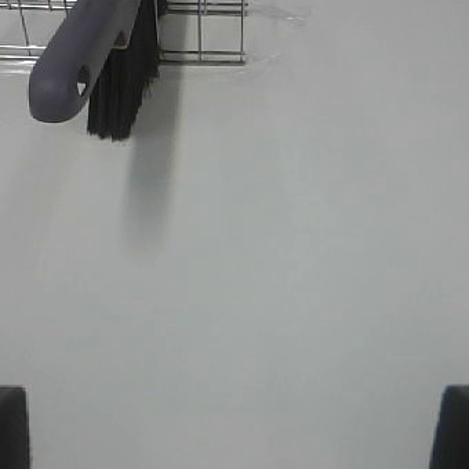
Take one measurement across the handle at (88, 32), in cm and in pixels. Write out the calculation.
Physical size ≈ 3.2 cm
Opposite edges: (66, 18), (112, 47)
Size in the image = √((112 - 66)² + (47 - 18)²) = 54 px
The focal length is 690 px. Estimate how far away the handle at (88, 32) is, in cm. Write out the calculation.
Distance from the camera = focal length · physical size / size in the image = 690 · 3.2 / 54 = 40.9 cm
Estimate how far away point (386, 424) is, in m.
0.381
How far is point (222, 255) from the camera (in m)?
0.458
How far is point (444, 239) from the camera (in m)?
0.473
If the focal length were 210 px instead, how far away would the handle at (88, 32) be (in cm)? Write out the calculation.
Distance from the camera = focal length · physical size / size in the image = 210 · 3.2 / 54 = 12.4 cm
